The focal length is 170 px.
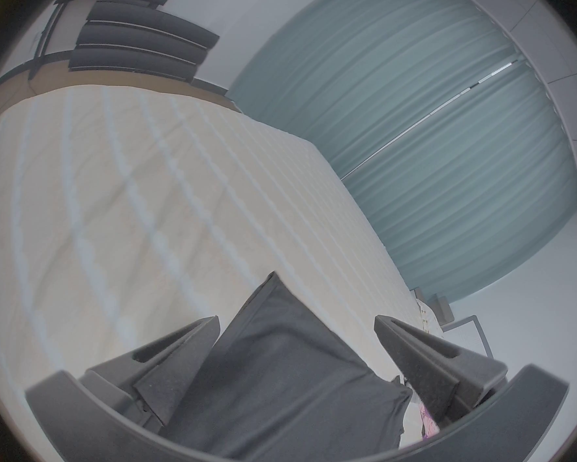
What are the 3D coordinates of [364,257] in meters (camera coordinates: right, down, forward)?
(0.302, 0.104, 0.628)

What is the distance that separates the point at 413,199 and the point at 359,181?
1.558 ft

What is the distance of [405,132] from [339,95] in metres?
0.620

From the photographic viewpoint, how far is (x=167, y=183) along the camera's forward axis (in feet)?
0.669

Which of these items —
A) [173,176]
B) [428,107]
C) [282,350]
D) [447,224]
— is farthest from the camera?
[447,224]

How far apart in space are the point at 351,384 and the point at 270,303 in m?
0.228

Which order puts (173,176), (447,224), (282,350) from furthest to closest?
(447,224)
(173,176)
(282,350)

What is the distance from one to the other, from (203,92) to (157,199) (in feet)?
6.173

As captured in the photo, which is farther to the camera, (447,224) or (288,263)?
(447,224)

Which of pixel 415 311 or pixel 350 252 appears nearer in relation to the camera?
pixel 350 252

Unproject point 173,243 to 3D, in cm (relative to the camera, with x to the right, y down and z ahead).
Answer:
(-13.3, 1.4, 17.4)

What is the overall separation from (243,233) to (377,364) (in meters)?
0.441

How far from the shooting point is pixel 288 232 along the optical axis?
34.6 cm

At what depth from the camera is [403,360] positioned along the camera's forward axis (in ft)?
0.174

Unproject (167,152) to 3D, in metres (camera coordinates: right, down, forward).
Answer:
(-0.194, -0.127, 0.226)

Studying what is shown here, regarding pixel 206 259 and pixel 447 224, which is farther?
pixel 447 224

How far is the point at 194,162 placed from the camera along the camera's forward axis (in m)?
0.259

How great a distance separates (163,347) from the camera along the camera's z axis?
0.168 feet

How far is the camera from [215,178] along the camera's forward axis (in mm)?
277

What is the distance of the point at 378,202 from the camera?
130.3 cm

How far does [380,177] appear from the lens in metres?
1.231

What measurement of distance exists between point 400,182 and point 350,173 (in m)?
0.416

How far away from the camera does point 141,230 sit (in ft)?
0.499
